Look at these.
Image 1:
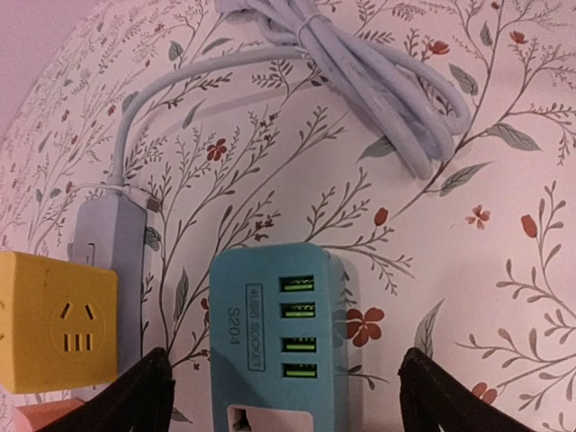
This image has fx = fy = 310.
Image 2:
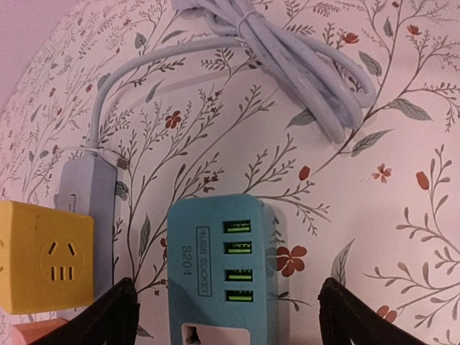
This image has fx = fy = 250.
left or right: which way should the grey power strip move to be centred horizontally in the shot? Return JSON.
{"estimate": "right"}
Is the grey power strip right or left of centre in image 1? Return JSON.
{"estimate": "left"}
